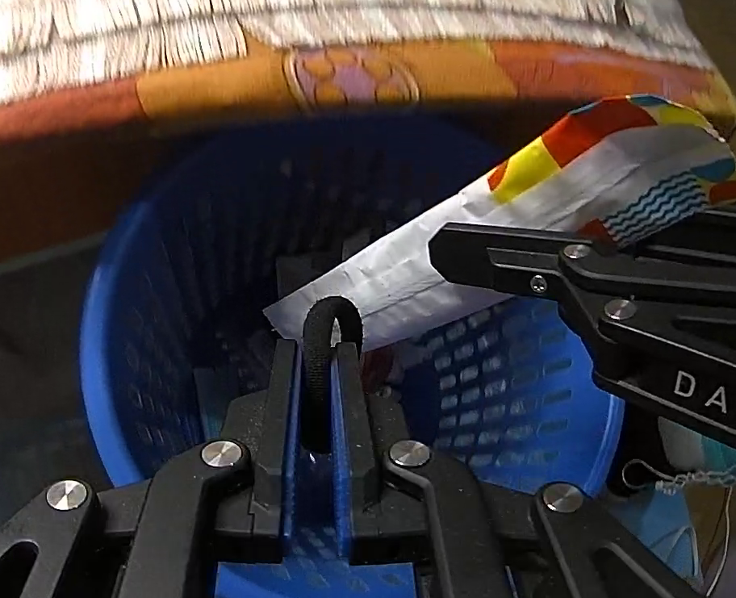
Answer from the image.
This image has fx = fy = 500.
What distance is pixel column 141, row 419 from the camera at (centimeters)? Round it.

20

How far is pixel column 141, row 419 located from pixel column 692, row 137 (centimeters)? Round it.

22

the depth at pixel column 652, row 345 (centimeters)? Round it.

9

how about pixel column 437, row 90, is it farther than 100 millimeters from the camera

Yes

